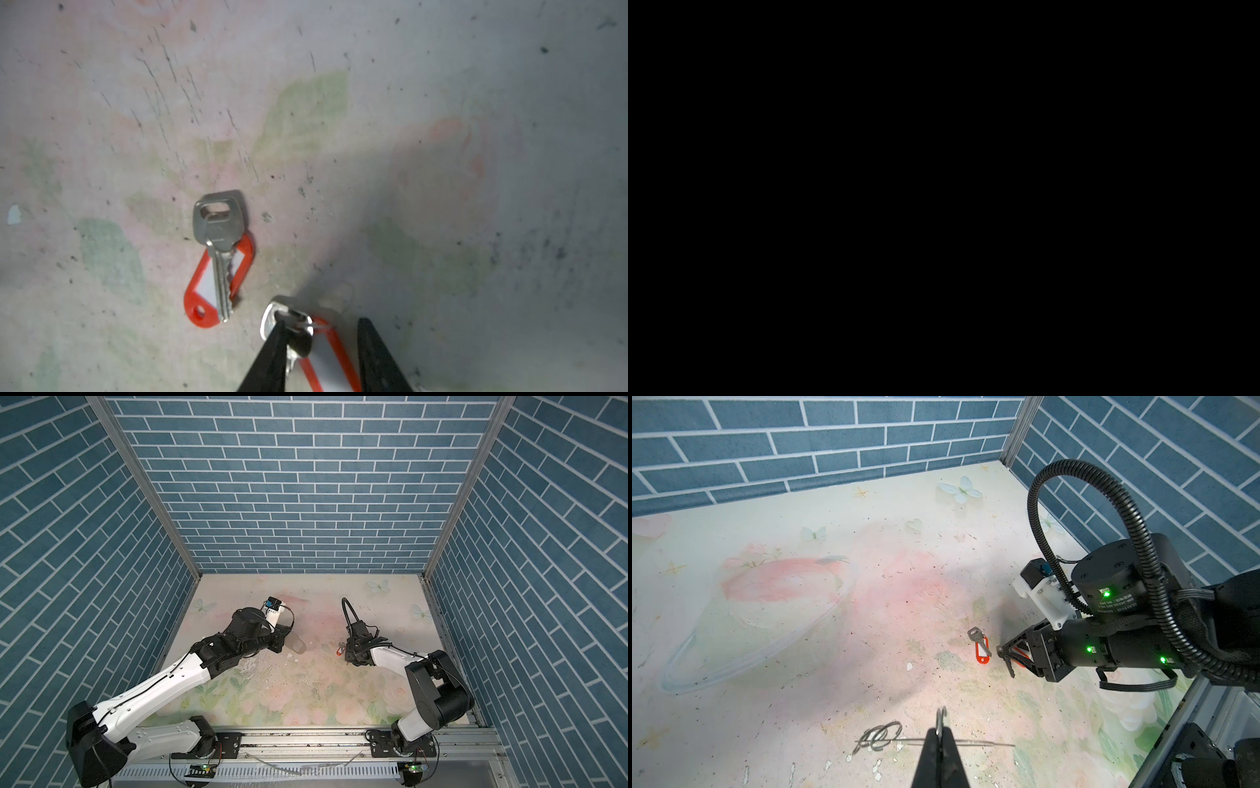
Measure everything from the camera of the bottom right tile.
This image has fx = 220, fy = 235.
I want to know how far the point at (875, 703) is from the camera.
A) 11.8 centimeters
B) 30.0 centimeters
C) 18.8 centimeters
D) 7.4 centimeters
B
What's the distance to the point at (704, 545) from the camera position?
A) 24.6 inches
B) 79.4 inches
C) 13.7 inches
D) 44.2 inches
C
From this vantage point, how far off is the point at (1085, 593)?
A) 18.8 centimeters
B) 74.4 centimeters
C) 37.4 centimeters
A
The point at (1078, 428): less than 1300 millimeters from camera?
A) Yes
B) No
A
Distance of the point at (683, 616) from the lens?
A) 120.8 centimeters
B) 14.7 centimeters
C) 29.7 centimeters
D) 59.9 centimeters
C
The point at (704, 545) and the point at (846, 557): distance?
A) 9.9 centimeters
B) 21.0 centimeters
B
